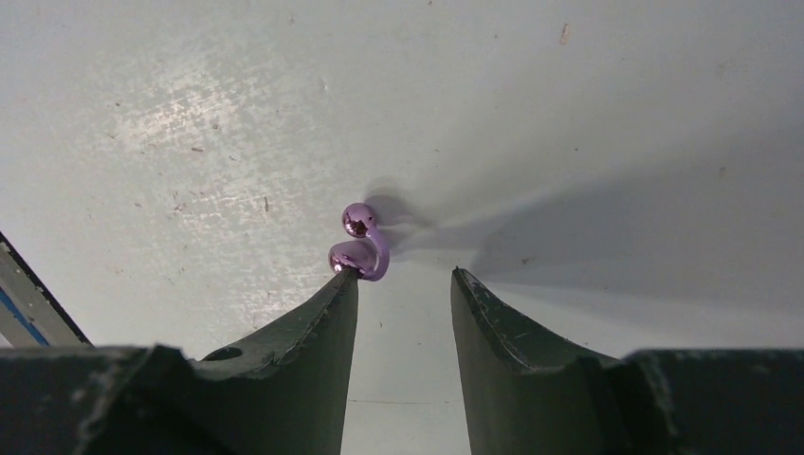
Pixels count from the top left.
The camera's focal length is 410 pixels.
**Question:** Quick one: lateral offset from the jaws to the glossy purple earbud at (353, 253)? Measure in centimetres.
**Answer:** 2.0 centimetres left or so.

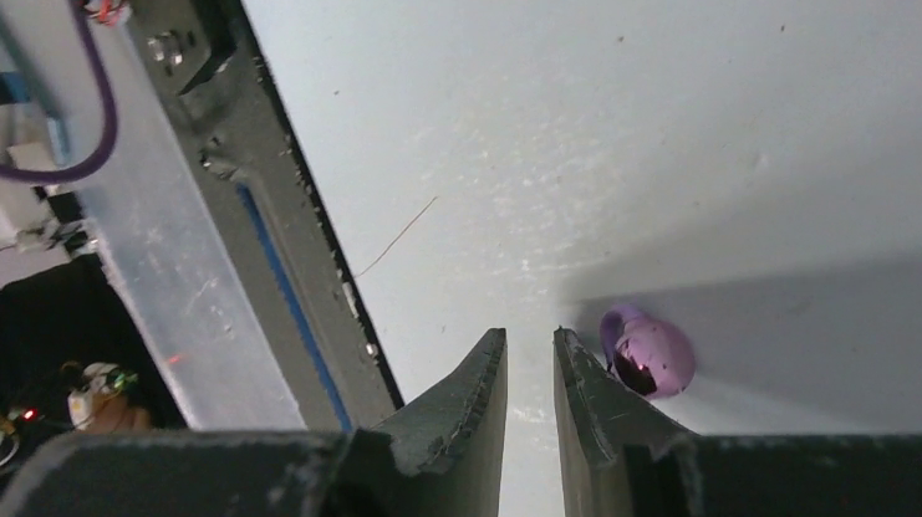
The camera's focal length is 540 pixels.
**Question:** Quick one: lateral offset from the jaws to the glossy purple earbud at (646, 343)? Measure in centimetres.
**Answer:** 2.8 centimetres right or so.

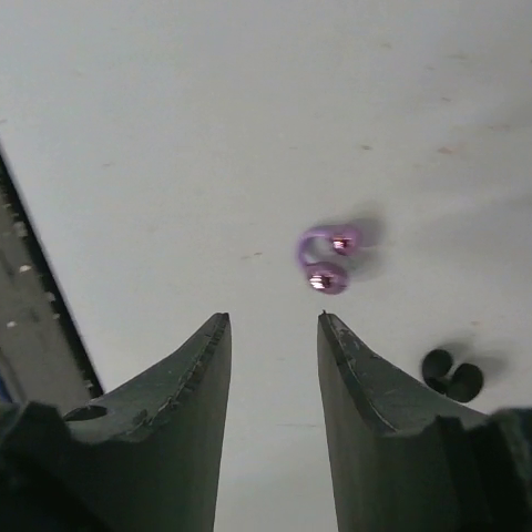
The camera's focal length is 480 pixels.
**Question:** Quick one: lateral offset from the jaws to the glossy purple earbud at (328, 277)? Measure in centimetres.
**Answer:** 2.2 centimetres right or so.

